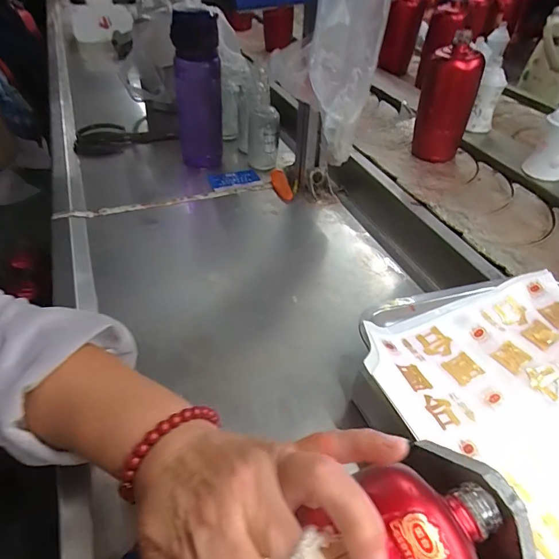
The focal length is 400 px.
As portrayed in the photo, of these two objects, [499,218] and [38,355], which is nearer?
[38,355]

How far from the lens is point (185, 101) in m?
0.739

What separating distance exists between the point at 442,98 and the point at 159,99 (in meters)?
0.538

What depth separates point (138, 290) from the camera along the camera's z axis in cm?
67.2

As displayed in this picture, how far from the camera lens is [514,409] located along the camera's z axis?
0.336m

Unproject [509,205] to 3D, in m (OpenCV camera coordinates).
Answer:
(0.348, -0.112, 0.609)

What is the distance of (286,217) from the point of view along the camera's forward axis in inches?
24.72

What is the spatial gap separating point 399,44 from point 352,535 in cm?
112.1

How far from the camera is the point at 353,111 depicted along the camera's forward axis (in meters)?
0.416

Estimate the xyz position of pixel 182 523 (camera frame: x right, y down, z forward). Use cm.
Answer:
(-4.2, 10.5, 17.3)

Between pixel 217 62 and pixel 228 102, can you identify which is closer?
pixel 217 62

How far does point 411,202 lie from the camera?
0.602 metres

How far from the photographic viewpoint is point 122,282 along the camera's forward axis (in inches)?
25.94

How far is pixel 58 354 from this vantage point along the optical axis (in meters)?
0.264

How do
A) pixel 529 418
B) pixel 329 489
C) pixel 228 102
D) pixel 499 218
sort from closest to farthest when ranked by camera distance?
pixel 329 489 < pixel 529 418 < pixel 499 218 < pixel 228 102

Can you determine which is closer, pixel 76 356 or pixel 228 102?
pixel 76 356

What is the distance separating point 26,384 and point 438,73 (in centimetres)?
67.2

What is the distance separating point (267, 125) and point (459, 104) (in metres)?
0.309

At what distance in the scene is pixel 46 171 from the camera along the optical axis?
192.4cm

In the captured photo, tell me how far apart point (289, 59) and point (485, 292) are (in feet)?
1.151

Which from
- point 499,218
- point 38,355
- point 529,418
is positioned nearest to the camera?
point 38,355

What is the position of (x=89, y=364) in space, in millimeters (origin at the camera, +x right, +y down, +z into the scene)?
(-129, 58, 272)

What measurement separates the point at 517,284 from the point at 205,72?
531mm
